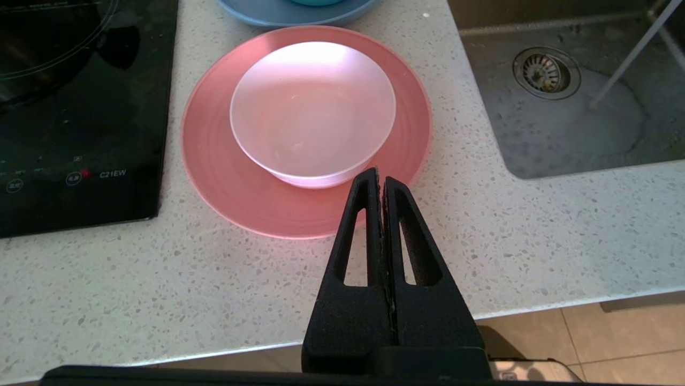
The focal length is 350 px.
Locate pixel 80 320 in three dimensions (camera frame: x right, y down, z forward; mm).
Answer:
(-188, 87, 245)

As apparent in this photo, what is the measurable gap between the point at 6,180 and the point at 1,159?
0.02 metres

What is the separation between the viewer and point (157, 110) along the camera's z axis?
0.31 meters

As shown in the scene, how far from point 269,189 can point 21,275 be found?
0.20m

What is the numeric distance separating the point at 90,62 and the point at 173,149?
0.14 metres

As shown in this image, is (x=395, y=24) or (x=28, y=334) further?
(x=395, y=24)

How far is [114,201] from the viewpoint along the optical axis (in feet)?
0.90

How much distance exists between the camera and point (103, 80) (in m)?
0.33

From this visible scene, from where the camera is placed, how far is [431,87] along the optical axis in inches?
12.37

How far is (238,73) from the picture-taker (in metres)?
0.30

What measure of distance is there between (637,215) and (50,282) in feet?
1.47

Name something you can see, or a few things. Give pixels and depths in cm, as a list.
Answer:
- pale pink-white bowl (313, 113): 28.4 cm
- salmon-pink plate (241, 193): 25.5 cm

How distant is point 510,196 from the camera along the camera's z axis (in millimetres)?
272

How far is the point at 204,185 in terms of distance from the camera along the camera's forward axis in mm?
250

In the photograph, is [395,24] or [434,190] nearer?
[434,190]

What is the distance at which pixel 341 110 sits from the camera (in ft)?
0.92

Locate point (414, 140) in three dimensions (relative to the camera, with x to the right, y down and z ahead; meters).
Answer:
(0.054, -0.043, 0.263)
